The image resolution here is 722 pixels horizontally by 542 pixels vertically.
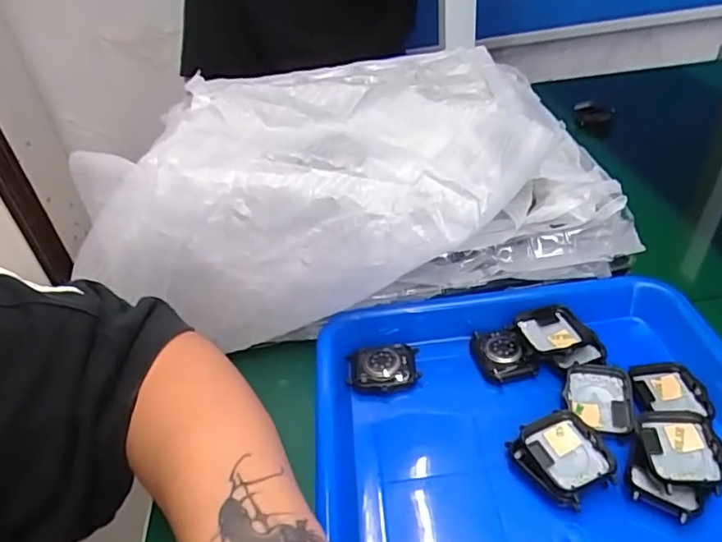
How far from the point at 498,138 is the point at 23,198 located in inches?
44.23

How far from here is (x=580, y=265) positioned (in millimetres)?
391

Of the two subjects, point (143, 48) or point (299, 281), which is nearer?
point (299, 281)

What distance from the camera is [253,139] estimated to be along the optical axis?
36.6cm

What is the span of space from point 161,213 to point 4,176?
98.3 cm

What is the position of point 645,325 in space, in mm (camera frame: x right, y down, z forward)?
(195, 37, 376)

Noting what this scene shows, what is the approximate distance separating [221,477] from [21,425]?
102 millimetres

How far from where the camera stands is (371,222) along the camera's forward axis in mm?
346

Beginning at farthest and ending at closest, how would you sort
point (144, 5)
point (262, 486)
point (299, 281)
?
point (144, 5)
point (299, 281)
point (262, 486)

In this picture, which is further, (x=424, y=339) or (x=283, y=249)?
(x=424, y=339)

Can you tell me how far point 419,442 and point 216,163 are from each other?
10.25 inches

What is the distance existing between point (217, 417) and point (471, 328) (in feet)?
0.652

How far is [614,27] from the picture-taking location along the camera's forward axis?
1176mm

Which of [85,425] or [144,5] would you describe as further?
[144,5]

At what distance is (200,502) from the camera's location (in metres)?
0.213

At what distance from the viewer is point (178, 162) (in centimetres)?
35.0

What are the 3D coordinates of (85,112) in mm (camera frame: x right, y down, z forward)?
(-641, -368, 1276)

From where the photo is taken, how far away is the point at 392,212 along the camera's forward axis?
1.126ft

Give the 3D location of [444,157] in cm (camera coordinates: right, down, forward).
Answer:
(5.4, -7.4, 35.4)

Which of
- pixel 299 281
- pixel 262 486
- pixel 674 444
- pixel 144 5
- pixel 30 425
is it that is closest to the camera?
pixel 262 486

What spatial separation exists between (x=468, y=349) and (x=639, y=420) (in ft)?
0.384

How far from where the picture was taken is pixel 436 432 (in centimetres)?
42.6

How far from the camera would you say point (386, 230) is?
34.7 cm
